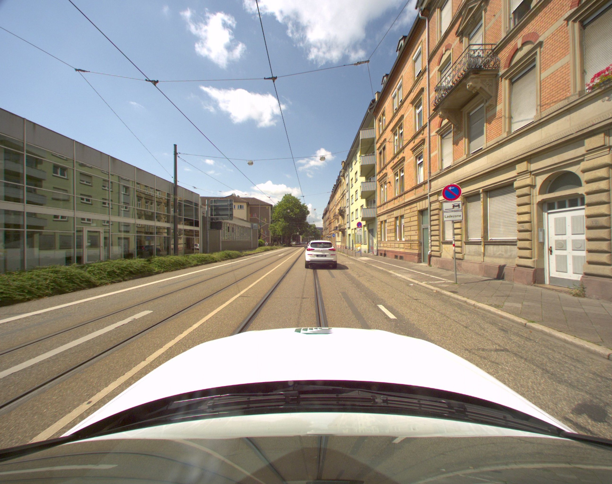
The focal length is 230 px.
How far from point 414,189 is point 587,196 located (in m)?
9.68

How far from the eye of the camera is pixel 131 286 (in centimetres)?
808

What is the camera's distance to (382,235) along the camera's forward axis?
74.1 feet

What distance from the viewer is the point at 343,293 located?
664 cm

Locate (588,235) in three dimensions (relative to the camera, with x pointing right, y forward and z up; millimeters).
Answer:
(6833, 5623, 138)

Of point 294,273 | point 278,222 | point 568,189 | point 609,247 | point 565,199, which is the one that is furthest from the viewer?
point 278,222

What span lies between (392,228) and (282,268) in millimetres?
10753

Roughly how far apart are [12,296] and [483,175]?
1553cm

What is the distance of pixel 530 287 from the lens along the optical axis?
682cm

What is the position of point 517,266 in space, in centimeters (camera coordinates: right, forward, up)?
(690, 761, -84)

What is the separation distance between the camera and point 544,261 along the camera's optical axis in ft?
23.1

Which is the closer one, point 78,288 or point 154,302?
point 154,302

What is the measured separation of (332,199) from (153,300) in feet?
220

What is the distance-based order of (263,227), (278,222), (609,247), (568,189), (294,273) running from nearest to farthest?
(609,247) → (568,189) → (294,273) → (278,222) → (263,227)

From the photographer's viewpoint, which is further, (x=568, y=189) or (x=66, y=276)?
(x=66, y=276)

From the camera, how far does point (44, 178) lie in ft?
55.4

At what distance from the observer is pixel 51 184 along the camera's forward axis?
62.5ft

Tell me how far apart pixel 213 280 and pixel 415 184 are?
13.3 meters

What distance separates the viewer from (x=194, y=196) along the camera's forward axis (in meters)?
26.0

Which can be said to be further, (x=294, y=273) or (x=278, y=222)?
(x=278, y=222)

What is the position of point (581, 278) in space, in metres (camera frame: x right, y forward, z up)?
(6.85, 5.78, -0.94)

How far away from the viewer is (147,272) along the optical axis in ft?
36.1

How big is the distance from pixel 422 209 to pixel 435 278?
268 inches
